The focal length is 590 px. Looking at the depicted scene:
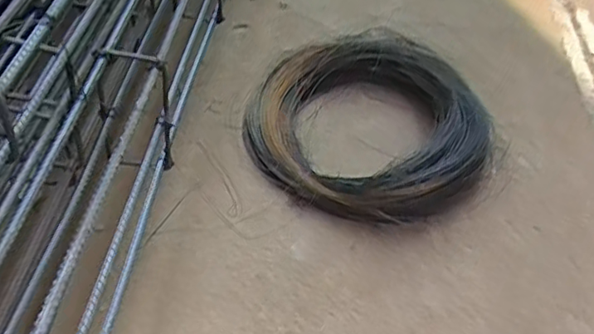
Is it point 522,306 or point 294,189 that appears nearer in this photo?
point 522,306

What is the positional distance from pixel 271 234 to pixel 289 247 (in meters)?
0.030

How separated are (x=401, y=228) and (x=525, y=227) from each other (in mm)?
167

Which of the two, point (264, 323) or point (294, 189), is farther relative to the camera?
point (294, 189)

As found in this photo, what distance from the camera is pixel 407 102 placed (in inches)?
35.85

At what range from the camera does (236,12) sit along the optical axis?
1126 mm

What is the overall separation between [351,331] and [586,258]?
1.007 feet

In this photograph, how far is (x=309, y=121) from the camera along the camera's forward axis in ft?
2.848

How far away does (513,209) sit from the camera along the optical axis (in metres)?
0.769

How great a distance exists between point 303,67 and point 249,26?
10.07 inches

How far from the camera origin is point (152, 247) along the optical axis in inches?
28.41

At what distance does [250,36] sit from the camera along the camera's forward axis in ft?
3.489

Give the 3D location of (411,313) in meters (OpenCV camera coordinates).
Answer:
(0.128, 0.165, 0.668)

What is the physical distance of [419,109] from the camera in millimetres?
903

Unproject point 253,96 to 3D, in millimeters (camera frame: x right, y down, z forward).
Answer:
(-67, -107, 908)

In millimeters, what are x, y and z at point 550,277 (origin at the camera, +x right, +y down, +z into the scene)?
(297, 130, 696)

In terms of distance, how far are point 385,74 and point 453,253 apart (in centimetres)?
31.8

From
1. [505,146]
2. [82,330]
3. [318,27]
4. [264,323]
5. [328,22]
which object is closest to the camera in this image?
[82,330]

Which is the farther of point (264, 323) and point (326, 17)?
point (326, 17)

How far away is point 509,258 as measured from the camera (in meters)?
0.721

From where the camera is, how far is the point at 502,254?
0.726 metres

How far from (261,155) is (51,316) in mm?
466

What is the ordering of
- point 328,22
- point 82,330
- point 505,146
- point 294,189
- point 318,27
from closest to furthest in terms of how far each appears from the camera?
1. point 82,330
2. point 294,189
3. point 505,146
4. point 318,27
5. point 328,22
